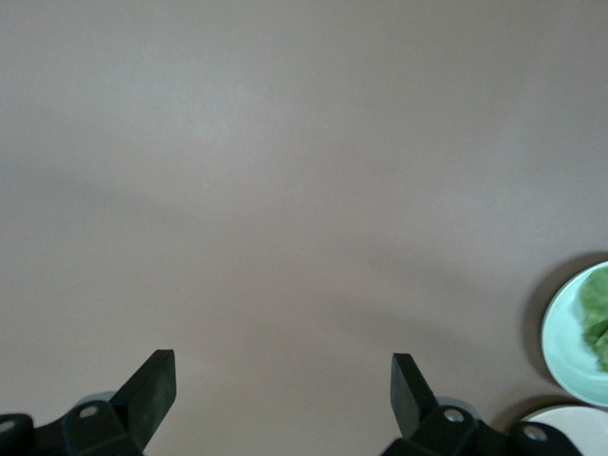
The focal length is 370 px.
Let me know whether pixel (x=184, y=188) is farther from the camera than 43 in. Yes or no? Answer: no
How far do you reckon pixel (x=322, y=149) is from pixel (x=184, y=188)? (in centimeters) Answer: I'd say 18.2 cm.
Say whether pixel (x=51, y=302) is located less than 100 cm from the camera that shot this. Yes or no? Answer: yes
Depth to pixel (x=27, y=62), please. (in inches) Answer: Around 17.5 in.
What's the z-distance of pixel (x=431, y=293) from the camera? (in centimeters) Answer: I'd estimate 48.2 cm.
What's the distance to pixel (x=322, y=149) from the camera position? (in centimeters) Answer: Somewhere near 45.6 cm.
